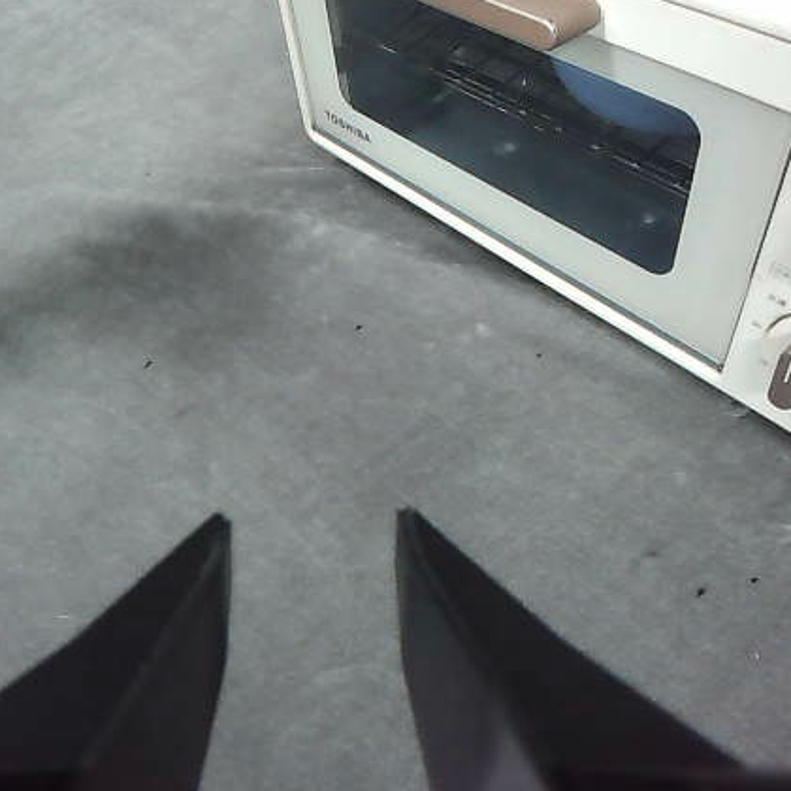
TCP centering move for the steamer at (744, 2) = right by 5.5 inches / up by 2.9 inches
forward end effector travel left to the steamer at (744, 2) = 7.4 inches
